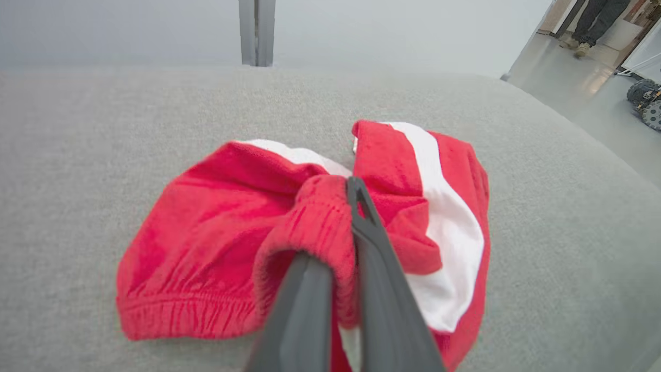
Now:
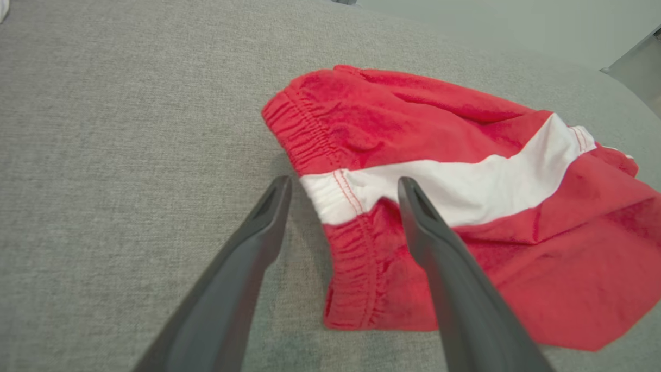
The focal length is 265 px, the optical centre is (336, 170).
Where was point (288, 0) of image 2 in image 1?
[188, 71]
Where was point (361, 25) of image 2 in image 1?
[252, 79]
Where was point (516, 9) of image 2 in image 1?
[410, 43]
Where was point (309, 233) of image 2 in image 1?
hidden
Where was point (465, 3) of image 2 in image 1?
[365, 47]
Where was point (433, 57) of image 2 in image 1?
[313, 92]
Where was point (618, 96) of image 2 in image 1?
[492, 91]
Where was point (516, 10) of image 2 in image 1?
[409, 44]
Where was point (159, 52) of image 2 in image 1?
[71, 127]
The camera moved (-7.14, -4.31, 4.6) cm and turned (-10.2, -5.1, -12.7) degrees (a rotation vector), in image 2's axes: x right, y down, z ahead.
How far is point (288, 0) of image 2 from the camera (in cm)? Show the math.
In image 1: (188, 71)
Lens distortion: small
With the camera's turn undone = (188, 71) rotated by (10.2, 5.1, 12.7) degrees = (236, -12)
Parallax in x = 236 - 288 = -52 px
Pixels from centre = 236 - 336 = -100 px
Depth = (focal length * move right - pixels from centre * move ahead) / parallax = (265 * (-7.14) - (-100) * 4.6) / (-52) = (-1892.1 - (-460)) / (-52) = -1432.1 / (-52) = 27.5 cm
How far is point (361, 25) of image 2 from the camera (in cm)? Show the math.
In image 1: (252, 79)
Lens distortion: small
With the camera's turn undone = (252, 79) rotated by (10.2, 5.1, 12.7) degrees = (300, 10)
Parallax in x = 300 - 361 = -61 px
Pixels from centre = 300 - 336 = -36 px
Depth = (focal length * move right - pixels from centre * move ahead) / parallax = (265 * (-7.14) - (-36) * 4.6) / (-61) = (-1892.1 - (-165.6)) / (-61) = -1726.5 / (-61) = 28.3 cm
